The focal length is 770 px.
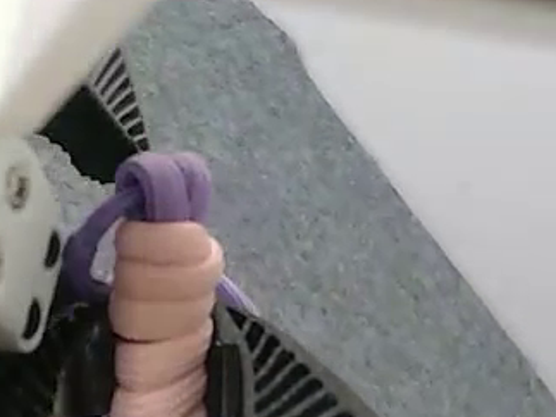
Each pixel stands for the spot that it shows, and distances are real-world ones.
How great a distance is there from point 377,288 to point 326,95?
13.9 centimetres

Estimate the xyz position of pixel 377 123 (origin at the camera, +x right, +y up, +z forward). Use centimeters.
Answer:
(6.9, 5.9, 53.9)

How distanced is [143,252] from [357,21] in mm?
451

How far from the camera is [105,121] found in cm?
15.4

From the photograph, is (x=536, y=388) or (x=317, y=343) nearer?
(x=317, y=343)

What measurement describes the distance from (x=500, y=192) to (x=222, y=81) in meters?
0.19

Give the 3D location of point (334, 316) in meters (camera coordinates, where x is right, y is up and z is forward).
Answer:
(0.031, -0.059, 0.436)

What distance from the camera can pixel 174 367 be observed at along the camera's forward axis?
0.10 metres

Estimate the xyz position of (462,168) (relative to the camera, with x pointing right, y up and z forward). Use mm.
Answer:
(118, 26, 512)

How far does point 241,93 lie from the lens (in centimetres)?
48.3

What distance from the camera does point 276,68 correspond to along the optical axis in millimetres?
511

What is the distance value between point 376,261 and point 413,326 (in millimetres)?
43

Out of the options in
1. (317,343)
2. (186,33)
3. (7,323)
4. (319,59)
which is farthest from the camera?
(319,59)

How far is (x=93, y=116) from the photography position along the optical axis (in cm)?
15.1

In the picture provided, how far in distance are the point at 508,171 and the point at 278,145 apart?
0.470 ft

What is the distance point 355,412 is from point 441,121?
17.05 inches

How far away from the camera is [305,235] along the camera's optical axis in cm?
45.4

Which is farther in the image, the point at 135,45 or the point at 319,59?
the point at 319,59

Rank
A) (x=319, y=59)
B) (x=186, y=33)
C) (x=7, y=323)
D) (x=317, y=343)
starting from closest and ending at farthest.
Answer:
(x=7, y=323)
(x=317, y=343)
(x=186, y=33)
(x=319, y=59)

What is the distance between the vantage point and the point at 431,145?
20.52 inches

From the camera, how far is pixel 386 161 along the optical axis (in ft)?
1.72

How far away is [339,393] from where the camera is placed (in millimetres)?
101

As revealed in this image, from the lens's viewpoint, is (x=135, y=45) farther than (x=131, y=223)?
Yes
